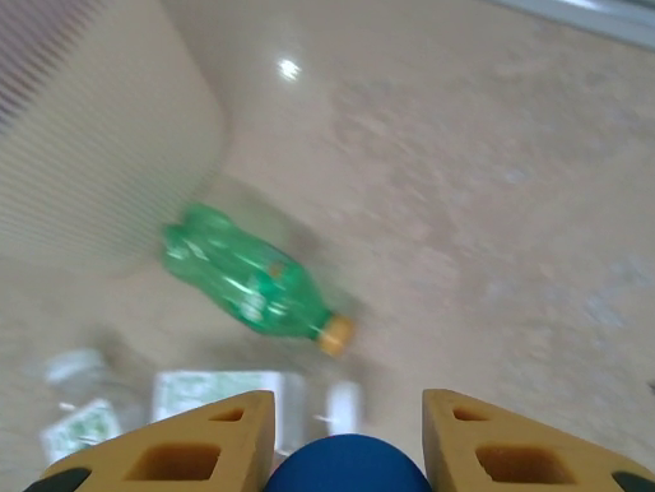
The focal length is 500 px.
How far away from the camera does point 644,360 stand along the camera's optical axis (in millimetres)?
350

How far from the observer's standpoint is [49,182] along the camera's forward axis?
305 millimetres

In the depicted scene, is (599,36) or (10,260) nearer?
(599,36)

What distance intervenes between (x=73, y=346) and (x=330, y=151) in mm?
281

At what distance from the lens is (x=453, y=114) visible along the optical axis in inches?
17.10

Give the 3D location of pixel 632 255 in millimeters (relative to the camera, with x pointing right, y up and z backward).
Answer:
(233, -7, -371)

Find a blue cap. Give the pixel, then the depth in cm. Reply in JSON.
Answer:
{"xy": [345, 491], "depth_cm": 7.2}

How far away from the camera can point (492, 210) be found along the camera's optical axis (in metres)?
0.40

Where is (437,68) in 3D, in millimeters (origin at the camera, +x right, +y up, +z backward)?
(101, 163, -450)

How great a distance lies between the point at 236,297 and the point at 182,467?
0.30m

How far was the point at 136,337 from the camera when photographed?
43.4cm

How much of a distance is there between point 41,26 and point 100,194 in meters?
0.12

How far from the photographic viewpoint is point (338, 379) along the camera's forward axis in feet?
1.28

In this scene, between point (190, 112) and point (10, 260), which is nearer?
point (190, 112)

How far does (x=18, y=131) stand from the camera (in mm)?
269

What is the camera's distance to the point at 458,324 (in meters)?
0.38

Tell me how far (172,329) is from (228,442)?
37.7 cm

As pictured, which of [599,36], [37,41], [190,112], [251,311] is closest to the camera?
[37,41]
